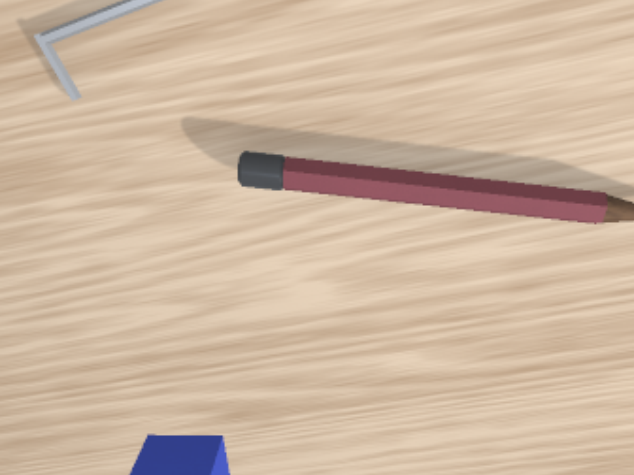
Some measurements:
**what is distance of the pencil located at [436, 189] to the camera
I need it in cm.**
18.5 centimeters

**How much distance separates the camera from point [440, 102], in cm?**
18.4 centimeters

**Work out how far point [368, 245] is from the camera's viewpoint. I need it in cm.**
20.8 centimeters

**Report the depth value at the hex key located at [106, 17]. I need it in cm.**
18.2 centimeters

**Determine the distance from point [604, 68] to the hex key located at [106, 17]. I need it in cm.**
13.8 centimeters

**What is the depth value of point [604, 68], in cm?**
17.4 centimeters

